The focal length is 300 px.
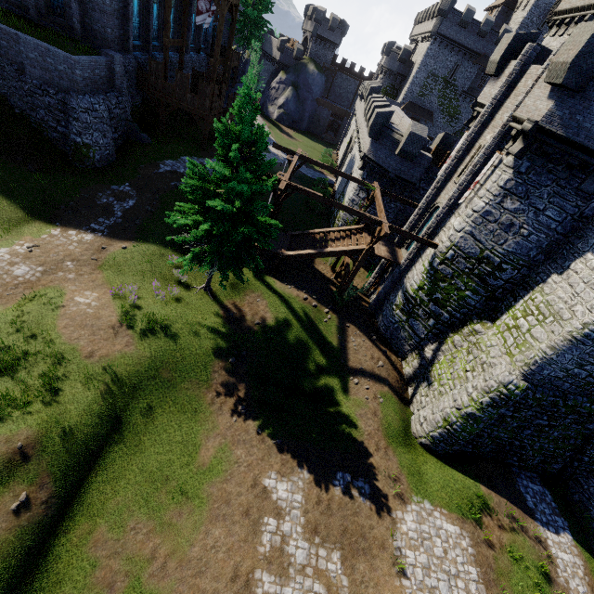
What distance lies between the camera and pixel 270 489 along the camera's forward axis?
12086 mm

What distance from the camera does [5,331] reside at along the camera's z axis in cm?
1265

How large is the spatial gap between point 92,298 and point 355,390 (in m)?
14.8

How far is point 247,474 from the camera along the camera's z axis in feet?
40.1

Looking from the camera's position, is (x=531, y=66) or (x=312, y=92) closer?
(x=531, y=66)

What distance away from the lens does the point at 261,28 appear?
3906 cm

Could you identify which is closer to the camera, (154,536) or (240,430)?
(154,536)

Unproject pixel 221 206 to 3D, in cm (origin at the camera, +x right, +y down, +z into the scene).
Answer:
(-303, -363, 1191)

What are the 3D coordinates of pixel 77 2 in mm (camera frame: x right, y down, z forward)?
(-14631, -19642, 19797)

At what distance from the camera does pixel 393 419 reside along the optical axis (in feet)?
52.5

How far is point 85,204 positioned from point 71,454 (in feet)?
52.0

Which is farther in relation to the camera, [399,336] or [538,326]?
[399,336]

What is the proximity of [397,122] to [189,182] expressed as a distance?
3127cm

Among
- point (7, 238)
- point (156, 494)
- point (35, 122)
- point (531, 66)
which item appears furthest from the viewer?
point (35, 122)

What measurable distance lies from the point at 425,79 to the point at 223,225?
5125 cm

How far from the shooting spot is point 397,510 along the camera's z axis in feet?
41.7

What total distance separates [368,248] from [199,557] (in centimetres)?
1605

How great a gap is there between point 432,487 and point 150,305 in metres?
16.7

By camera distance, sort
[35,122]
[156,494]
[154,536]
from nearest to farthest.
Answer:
[154,536], [156,494], [35,122]

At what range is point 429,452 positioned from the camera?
15570 mm

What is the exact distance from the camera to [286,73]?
55.4 m

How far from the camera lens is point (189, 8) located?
2920 centimetres

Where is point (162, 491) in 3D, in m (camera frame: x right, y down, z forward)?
(-5.01, 7.26, 11.09)
